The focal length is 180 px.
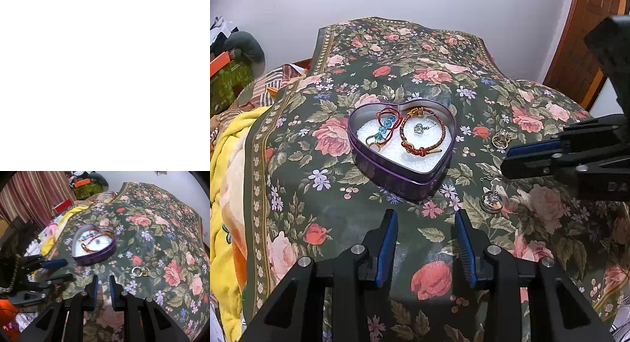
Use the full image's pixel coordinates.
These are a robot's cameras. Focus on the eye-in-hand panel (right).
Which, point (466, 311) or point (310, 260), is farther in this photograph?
point (466, 311)

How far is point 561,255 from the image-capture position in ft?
0.375

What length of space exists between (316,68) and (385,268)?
548 millimetres

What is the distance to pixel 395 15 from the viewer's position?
1.039m

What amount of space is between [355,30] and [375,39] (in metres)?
0.087

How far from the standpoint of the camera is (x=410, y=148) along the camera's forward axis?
0.147 metres

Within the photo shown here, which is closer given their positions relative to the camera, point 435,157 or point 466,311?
point 466,311

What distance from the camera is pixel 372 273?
69 mm

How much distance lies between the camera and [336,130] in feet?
0.593

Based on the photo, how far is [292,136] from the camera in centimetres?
16.6

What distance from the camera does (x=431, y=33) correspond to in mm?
623

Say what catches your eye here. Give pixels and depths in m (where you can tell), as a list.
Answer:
- wooden door (588, 29)
- brown braided bracelet (423, 131)
- yellow blanket (216, 173)
- round pendant (491, 203): 0.153 m
- floral bedspread (337, 209): 0.127 m
- thin earring hook (486, 178): 0.171 m

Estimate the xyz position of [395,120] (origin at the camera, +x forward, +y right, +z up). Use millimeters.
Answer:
(176, -24, 50)

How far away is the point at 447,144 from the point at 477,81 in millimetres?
171

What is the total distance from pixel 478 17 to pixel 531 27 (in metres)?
0.667

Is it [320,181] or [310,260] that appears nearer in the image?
[310,260]

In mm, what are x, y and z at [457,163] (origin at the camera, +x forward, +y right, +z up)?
(177, 37, 7)

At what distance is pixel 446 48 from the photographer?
0.613 m
